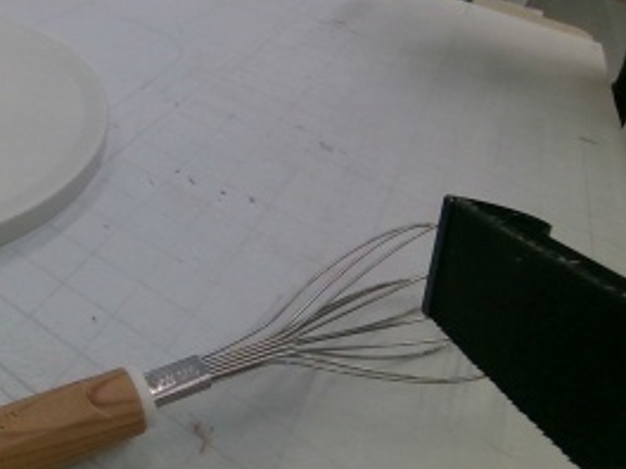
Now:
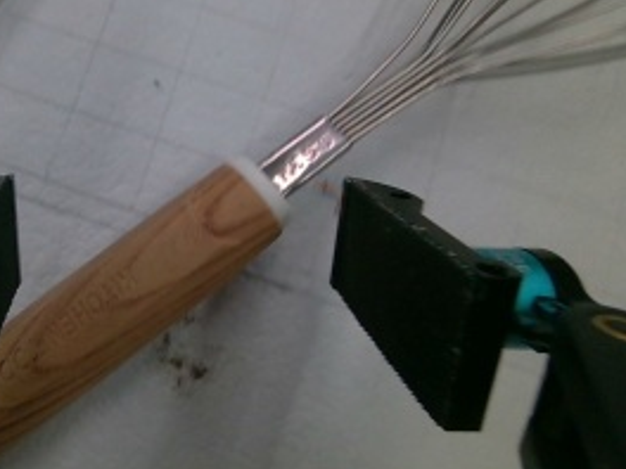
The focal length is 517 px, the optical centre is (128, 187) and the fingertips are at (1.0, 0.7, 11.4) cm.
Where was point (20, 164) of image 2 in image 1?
out of view
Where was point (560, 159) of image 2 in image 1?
[391, 466]
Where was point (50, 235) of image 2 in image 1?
out of view
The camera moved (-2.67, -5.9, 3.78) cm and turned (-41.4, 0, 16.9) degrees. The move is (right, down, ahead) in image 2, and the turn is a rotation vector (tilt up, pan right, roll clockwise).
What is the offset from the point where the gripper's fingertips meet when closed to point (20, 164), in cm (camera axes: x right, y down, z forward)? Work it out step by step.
In image 1: out of view, so can't triangulate
Depth ≈ 13.7 cm
Right of the camera = (x − centre x) × depth / focal length = (20 − 128) × 13.7 / 517 = -2.9 cm
Down from the camera = (y − centre y) × depth / focal length = (164 − 187) × 13.7 / 517 = -0.6 cm
Offset = (right, down, depth) − fingertips = (-2.9, -0.6, 13.7) − (1.0, 0.7, 11.4) = (-3.9, -1.3, 2.3) cm
Between the fingers? no
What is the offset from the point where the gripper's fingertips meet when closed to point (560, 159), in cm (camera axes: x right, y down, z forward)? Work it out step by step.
In image 1: (391, 466)
Lens distortion: small
Without the rotation = (391, 466) rotated by (41.4, 0, -16.9) degrees = (388, -11)
Disparity in x = 388 − 560 = -172 px
Pixels from centre = 388 − 128 = 260 px
Depth = (focal length × move right − pixels from centre × move ahead) / disparity = (517 × (-2.67) − 260 × 3.78) / (-172) = (-1380.39 − 982.8) / (-172) = -2363.19 / (-172) = 13.7 cm
Right of the camera ≈ 11.6 cm
Down from the camera ≈ -0.7 cm
Offset = (right, down, depth) − fingertips = (11.6, -0.7, 13.7) − (1.0, 0.7, 11.4) = (10.6, -1.4, 2.3) cm
Between the fingers? no
